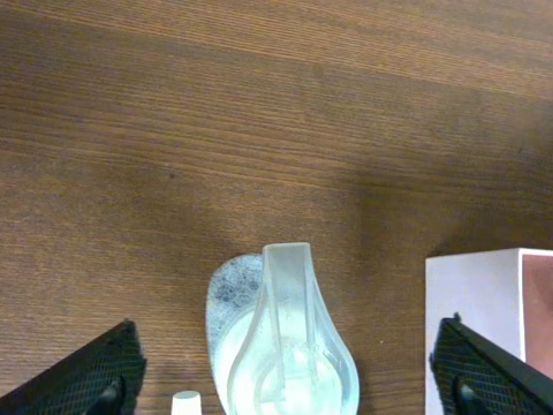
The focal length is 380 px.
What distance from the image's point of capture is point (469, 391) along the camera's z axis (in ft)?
0.25

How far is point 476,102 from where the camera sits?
320 mm

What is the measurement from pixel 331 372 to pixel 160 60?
0.27 m

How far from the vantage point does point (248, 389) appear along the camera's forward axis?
96mm

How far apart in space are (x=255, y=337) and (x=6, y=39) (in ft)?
0.99

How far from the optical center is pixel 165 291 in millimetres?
255

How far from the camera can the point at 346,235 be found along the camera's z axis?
0.28 meters

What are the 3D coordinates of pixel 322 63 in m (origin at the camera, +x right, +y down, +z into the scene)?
(0.038, -0.118, 0.307)

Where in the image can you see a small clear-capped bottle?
[285, 347]

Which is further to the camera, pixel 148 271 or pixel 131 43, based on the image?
pixel 131 43

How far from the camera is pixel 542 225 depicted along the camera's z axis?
0.994 feet

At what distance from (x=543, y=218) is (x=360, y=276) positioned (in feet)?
0.56

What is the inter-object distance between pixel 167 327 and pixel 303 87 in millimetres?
206

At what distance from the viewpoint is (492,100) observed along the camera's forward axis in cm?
32.3

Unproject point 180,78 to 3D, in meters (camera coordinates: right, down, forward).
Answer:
(-0.073, -0.098, 0.288)

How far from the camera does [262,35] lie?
305mm

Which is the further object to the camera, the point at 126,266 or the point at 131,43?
the point at 131,43

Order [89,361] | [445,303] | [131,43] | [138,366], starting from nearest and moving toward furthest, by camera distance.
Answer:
1. [89,361]
2. [138,366]
3. [445,303]
4. [131,43]
